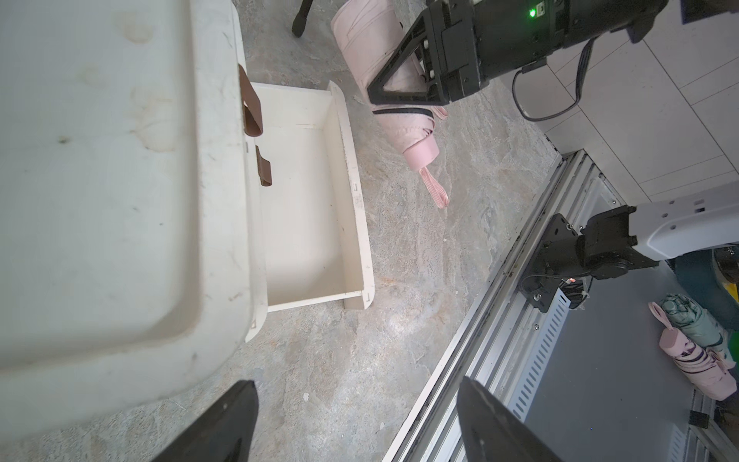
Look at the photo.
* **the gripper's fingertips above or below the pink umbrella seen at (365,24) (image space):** below
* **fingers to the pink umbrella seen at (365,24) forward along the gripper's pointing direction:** 0.25m
